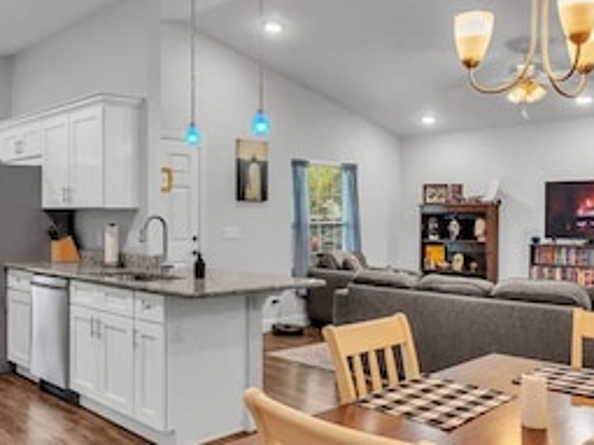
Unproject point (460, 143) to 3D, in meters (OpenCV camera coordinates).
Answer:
(2.03, -1.01, 9.08)

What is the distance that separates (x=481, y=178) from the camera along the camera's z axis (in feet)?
29.3

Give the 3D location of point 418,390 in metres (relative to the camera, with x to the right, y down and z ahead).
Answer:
(0.36, 0.51, 2.16)

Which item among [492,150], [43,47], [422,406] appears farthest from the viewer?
[492,150]

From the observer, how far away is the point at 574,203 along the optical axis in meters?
8.14

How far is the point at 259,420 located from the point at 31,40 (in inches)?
213

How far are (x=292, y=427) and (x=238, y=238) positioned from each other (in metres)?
6.20

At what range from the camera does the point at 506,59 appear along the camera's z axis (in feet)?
21.5

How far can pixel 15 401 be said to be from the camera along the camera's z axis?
4489 millimetres

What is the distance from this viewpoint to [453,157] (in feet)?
30.0

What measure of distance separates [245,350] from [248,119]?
3.90m

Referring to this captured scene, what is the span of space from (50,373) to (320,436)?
389 centimetres

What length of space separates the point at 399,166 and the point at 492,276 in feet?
6.37

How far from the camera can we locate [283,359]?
609 cm

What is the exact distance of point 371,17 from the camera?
612cm

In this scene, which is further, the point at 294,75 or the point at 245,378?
the point at 294,75

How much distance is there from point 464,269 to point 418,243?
741 millimetres

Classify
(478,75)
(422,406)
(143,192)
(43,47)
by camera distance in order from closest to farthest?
(422,406) < (143,192) < (43,47) < (478,75)

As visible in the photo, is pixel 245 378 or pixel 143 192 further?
pixel 143 192

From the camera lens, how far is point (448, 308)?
5.41 m

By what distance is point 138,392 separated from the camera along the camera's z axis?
12.5 ft

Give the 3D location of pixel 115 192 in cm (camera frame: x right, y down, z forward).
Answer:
(-132, -22, 484)

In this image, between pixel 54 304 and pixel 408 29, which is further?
pixel 408 29
